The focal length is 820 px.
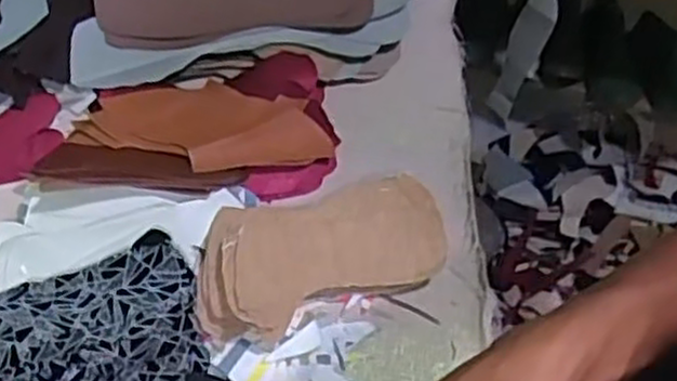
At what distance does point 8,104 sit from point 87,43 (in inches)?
3.63

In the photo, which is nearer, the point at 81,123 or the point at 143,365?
the point at 143,365

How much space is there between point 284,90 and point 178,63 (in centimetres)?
10.1

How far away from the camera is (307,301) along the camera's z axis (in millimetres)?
637

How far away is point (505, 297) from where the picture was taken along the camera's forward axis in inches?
55.99

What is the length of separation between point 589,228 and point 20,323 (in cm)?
113.3

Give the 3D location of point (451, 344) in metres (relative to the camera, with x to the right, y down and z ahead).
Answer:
(0.083, 0.118, 0.638)

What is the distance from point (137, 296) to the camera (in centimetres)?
57.4

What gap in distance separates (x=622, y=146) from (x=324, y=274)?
1108 millimetres

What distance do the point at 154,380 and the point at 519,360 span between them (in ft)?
1.036

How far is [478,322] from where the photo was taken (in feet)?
2.126

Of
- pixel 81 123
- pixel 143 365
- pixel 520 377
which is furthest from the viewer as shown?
pixel 81 123

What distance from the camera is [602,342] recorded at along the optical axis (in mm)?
375

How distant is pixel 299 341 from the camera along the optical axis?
614mm

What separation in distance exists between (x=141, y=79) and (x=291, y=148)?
0.161 meters

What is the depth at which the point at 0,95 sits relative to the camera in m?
0.718

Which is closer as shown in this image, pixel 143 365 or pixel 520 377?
pixel 520 377

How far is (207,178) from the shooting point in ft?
2.155

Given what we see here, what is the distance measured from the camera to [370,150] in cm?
72.4

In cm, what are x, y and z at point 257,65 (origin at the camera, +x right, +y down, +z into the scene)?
(-7.4, -11.1, 72.9)

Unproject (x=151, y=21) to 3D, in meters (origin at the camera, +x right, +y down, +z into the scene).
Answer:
(-0.172, -0.155, 0.735)

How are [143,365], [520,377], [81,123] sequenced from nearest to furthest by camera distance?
[520,377], [143,365], [81,123]
